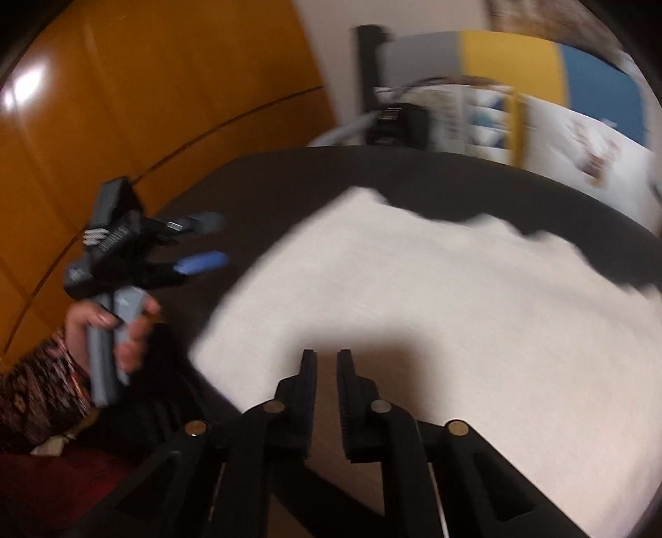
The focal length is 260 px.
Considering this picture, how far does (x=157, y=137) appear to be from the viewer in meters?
0.72

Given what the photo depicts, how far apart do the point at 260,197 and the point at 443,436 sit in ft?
1.56

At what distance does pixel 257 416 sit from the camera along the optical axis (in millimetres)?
71

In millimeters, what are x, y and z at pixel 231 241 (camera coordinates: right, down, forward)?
(-147, -72, 368)

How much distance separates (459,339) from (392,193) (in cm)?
23.1

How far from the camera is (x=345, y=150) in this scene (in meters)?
0.49

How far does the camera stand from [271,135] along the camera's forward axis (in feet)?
3.41

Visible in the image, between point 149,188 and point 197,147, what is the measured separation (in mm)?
263

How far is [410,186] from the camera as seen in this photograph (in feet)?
1.05

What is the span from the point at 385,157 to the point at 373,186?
0.376 ft

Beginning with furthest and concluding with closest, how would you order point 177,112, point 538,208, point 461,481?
point 177,112
point 538,208
point 461,481

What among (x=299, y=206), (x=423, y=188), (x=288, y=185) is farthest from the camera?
(x=288, y=185)

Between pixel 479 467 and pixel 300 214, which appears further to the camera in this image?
pixel 300 214

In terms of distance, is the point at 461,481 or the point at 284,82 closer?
the point at 461,481

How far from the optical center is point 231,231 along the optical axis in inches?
15.47

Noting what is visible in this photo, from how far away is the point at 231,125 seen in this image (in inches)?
35.36

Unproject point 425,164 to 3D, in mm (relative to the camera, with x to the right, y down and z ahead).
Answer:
(160, -202, 355)

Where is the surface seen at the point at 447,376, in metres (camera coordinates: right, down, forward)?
(0.077, 0.056, 0.143)

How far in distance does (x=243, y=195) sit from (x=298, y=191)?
16.0 cm

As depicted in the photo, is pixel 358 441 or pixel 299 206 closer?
pixel 358 441

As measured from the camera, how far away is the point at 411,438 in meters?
0.06

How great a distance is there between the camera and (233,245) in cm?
35.7

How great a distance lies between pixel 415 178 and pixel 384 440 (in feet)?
1.17
